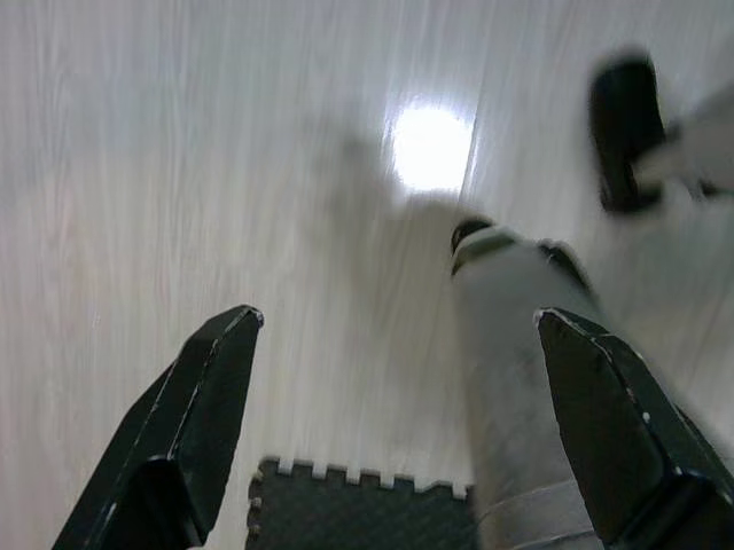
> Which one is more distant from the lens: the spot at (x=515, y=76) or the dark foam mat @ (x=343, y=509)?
The dark foam mat @ (x=343, y=509) is more distant.
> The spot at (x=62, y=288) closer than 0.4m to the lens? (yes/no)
No
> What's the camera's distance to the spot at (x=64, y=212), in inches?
That's 24.7in.
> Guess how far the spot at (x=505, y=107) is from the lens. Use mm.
Maybe 561mm.
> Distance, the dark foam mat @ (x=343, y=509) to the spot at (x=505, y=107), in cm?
The distance is about 61.0cm.
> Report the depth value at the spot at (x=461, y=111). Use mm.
563mm from the camera.
